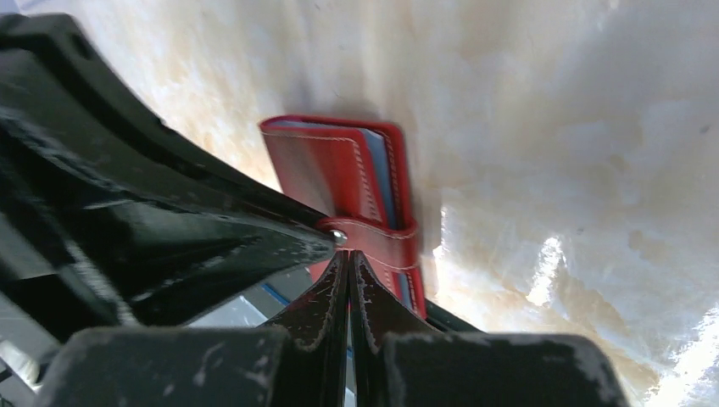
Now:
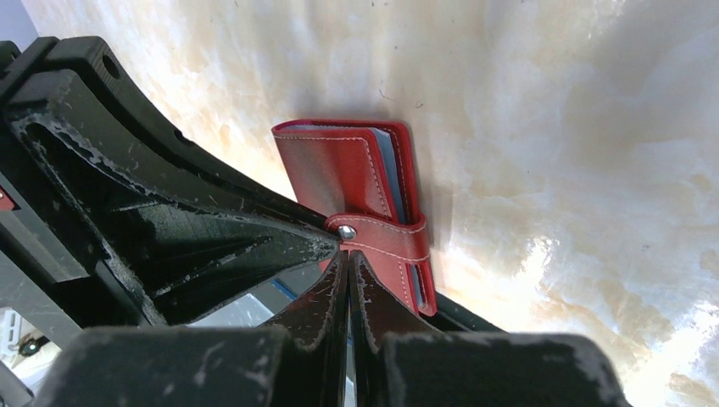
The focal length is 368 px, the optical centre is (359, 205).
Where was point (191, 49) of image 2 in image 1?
[171, 61]
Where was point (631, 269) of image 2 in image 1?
[571, 253]
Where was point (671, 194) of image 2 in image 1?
[594, 176]
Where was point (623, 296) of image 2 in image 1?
[568, 282]
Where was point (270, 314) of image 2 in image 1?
[265, 317]
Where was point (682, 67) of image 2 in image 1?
[585, 50]
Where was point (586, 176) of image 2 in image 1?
[519, 163]
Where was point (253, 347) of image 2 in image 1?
on the gripper
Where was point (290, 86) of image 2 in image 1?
[258, 91]
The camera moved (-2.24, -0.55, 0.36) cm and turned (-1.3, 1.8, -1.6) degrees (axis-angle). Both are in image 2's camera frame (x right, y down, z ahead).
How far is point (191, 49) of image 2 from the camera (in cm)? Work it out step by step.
In image 1: (171, 61)
Lens distortion: small
Corrected for the turn = (171, 61) rotated by (1.3, -1.8, 1.6) degrees = (159, 43)
Shift in x = 159 - 191 = -32 px
Pixels from centre = 159 - 359 = -200 px
Depth = (focal length * move right - pixels from centre * move ahead) / shift = (368 * (-2.24) - (-200) * 0.36) / (-32) = (-824.32 - (-72)) / (-32) = -752.32 / (-32) = 23.5 cm
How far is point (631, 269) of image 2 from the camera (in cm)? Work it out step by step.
In image 1: (571, 253)
Lens distortion: small
Corrected for the turn = (571, 253) rotated by (1.3, -1.8, 1.6) degrees = (554, 249)
Shift in x = 554 - 631 = -77 px
Pixels from centre = 554 - 359 = 195 px
Depth = (focal length * move right - pixels from centre * move ahead) / shift = (368 * (-2.24) - 195 * 0.36) / (-77) = (-824.32 - 70.2) / (-77) = -894.52 / (-77) = 11.6 cm
